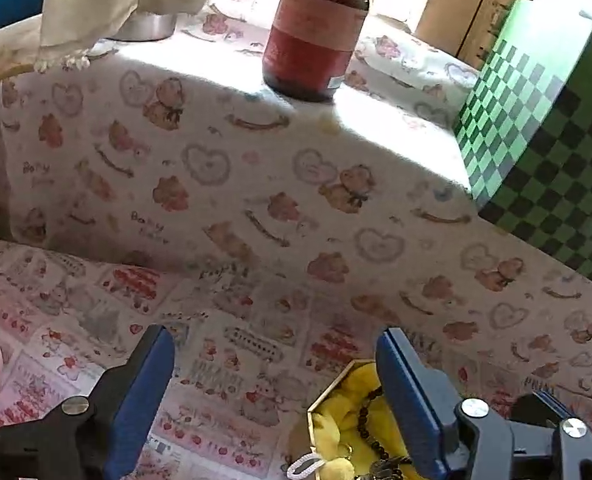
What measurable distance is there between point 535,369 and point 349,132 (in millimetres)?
308

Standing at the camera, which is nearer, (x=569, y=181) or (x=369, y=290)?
(x=569, y=181)

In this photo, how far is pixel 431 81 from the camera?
28.0 centimetres

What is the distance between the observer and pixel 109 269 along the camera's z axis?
0.929 ft

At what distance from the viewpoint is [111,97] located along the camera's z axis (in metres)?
0.230

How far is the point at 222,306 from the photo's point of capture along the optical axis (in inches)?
10.70

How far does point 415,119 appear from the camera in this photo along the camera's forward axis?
277 mm

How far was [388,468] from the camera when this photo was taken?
0.635 feet

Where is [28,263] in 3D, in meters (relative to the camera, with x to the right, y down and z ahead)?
(-0.218, 0.020, 0.248)

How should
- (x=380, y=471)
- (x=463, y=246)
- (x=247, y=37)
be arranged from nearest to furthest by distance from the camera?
1. (x=380, y=471)
2. (x=463, y=246)
3. (x=247, y=37)

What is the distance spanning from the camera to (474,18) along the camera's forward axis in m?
0.278

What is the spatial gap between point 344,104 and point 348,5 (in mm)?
72

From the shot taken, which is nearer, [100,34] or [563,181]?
[100,34]

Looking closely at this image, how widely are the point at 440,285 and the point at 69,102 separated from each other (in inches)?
12.66

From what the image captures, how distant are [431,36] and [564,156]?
20.2 cm

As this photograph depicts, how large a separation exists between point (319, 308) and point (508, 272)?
0.501ft

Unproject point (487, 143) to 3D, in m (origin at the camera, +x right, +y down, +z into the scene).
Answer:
(0.127, -0.063, 0.218)

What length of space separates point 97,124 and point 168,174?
71 millimetres

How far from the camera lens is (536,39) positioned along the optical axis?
0.174 m

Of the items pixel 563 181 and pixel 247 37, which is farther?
pixel 247 37

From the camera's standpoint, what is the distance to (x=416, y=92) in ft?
0.936

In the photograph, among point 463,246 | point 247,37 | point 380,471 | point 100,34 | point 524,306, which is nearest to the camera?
point 100,34

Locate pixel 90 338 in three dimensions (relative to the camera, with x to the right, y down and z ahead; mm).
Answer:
(-144, 70, 229)
